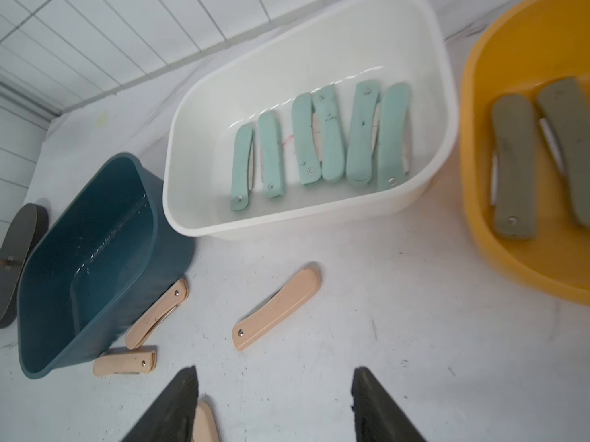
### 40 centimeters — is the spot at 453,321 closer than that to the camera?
Yes.

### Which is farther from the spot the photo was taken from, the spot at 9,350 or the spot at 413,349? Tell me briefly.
Farther: the spot at 9,350

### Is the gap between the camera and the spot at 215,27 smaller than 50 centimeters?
Yes.

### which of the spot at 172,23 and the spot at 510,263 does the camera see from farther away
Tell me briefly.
The spot at 172,23, by depth.

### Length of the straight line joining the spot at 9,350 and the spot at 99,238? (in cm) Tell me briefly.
Around 27.2 centimeters.

